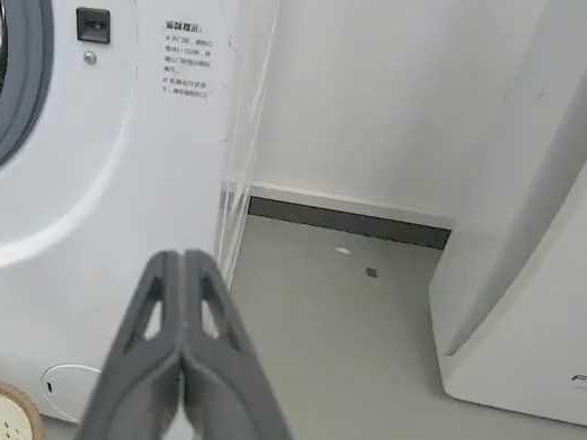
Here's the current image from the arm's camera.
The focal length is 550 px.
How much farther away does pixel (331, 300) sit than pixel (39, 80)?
52.5 centimetres
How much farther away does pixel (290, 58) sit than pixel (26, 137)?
45.9 centimetres
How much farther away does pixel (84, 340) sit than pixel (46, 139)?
9.8 centimetres
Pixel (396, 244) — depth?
104.3 centimetres
